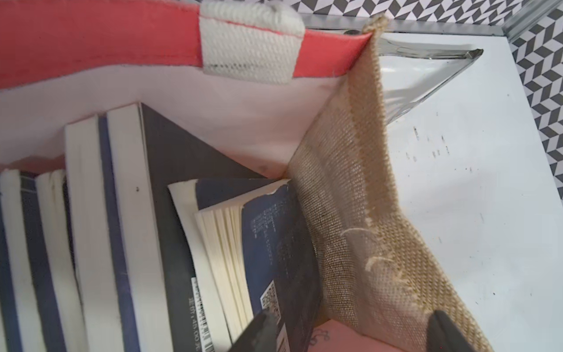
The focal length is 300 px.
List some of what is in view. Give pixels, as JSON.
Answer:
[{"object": "jute wall", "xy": [351, 202]}]

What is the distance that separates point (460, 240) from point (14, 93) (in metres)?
0.499

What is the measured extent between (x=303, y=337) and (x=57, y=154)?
0.181m

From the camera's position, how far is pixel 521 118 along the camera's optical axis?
56.5 centimetres

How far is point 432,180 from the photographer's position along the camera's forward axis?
17.63 inches

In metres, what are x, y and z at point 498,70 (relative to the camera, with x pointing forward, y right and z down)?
(0.574, 0.469, -0.214)

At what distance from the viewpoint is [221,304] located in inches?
5.98

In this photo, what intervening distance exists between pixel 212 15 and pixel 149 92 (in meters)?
0.049

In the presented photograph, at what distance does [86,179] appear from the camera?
143 mm

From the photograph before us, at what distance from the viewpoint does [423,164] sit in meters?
0.454

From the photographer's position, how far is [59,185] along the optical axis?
15.6cm

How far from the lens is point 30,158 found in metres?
0.166

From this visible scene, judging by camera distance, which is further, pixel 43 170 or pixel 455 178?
pixel 455 178

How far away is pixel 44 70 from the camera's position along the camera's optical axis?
11.7 centimetres

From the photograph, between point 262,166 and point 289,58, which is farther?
point 262,166

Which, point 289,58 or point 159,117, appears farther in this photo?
point 159,117

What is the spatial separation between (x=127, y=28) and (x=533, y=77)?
0.771m

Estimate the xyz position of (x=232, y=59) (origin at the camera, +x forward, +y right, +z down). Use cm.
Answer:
(12.5, -1.9, -4.4)
